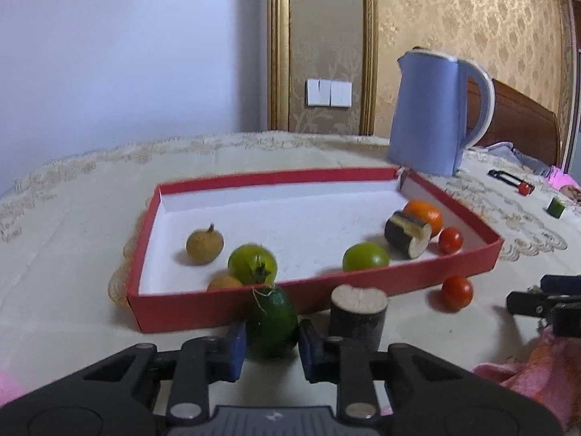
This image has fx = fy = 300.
Were the wrist camera rolled upside down about its lens axis, would the dark cut stub show up to the right or left of the brown longan?
Left
Consider two statements: the dark cut stub is to the right of the brown longan, and the dark cut stub is to the left of the brown longan. Which statement fails, the second claim or the first claim?
The second claim
If the camera's view of one object were obstructed by the other after lining them up, which would be getting obstructed, the brown longan or the dark cut stub?
The brown longan
